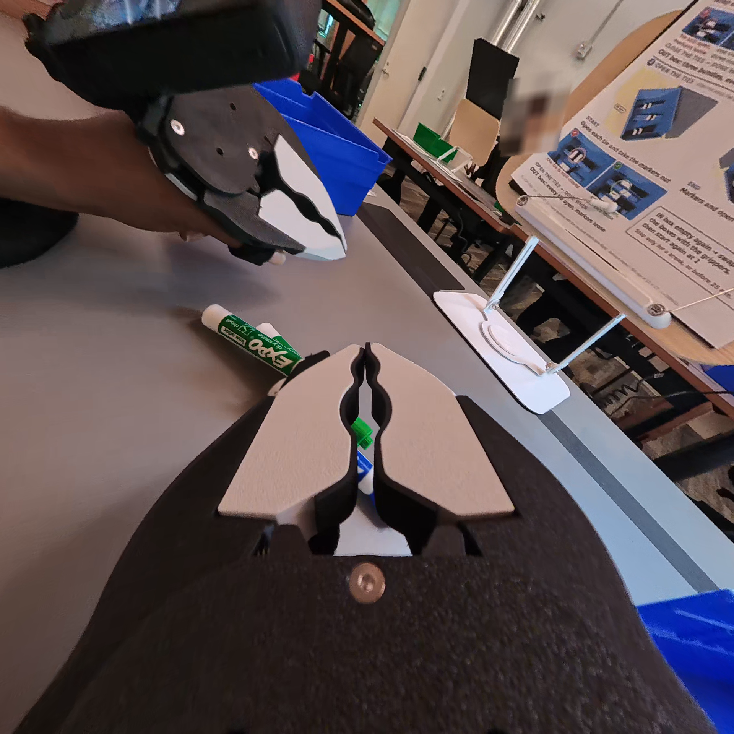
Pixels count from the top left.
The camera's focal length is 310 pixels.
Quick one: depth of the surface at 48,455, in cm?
14.2 cm
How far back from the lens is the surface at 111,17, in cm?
11.4 cm
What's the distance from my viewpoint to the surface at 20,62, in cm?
34.2 cm
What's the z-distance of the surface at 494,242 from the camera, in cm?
183.6 cm
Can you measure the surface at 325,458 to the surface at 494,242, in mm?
2067 mm
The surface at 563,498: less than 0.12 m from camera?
Yes
